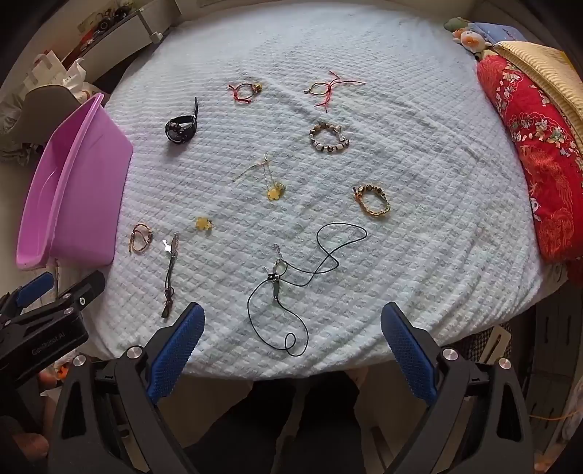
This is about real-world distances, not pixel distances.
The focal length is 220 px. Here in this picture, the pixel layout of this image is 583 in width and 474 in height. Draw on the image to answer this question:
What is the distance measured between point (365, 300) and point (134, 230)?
42.6cm

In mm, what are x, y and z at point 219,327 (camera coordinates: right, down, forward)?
(-110, 118, 309)

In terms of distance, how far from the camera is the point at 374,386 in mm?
784

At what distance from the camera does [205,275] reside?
0.328m

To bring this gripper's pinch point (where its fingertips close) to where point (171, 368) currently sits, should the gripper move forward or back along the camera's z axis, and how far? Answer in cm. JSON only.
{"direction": "back", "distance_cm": 5.2}

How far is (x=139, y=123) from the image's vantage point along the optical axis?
426 mm

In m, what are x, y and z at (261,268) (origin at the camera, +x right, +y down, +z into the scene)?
(-0.045, 0.028, 0.325)

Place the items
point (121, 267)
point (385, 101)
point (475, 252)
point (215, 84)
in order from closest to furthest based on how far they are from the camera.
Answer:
1. point (475, 252)
2. point (121, 267)
3. point (385, 101)
4. point (215, 84)

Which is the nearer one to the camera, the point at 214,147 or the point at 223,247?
the point at 223,247

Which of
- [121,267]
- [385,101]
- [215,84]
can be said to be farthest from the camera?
[215,84]

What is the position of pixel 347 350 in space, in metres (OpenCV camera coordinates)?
(0.078, 0.144, 0.288)

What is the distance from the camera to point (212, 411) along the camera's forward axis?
33.04 inches

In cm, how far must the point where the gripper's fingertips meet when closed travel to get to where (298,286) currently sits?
18.6

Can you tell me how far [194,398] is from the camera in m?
0.861

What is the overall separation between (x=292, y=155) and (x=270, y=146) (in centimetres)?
4.4

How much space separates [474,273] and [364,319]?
0.218 m

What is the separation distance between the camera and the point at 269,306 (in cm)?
31.0

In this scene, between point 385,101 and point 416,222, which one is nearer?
point 416,222

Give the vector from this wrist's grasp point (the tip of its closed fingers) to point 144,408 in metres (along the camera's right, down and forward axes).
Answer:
(-0.048, 0.014, -0.084)

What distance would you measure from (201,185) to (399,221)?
13.38 inches

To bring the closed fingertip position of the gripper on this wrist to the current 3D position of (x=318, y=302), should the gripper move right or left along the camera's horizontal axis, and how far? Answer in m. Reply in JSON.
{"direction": "right", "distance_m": 0.035}

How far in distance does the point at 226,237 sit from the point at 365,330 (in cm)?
25.0

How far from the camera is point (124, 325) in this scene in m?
0.322

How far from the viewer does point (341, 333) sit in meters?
0.293

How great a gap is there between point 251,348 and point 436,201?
382 millimetres

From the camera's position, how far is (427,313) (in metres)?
0.287

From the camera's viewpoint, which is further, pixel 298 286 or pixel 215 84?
pixel 215 84
